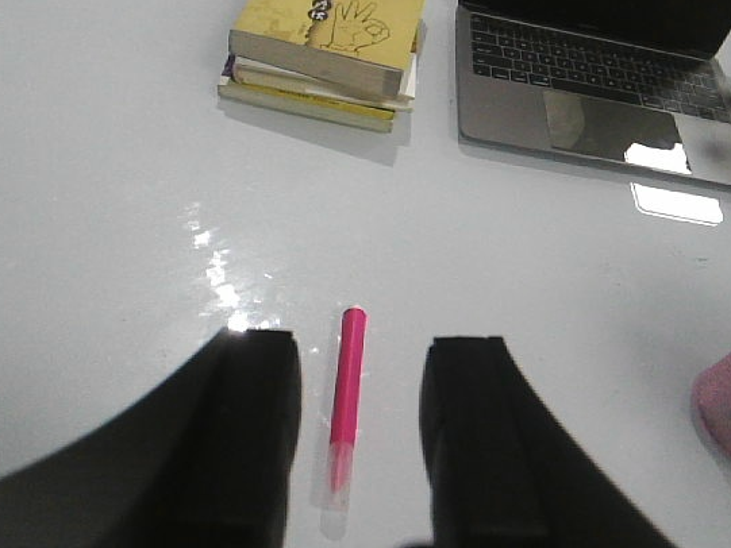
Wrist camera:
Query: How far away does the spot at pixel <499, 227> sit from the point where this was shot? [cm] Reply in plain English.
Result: I'd estimate 53.7 centimetres.
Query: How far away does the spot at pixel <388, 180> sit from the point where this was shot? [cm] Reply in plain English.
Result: I'd estimate 54.6 centimetres.
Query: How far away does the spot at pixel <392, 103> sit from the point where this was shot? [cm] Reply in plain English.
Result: I'd estimate 56.3 centimetres.
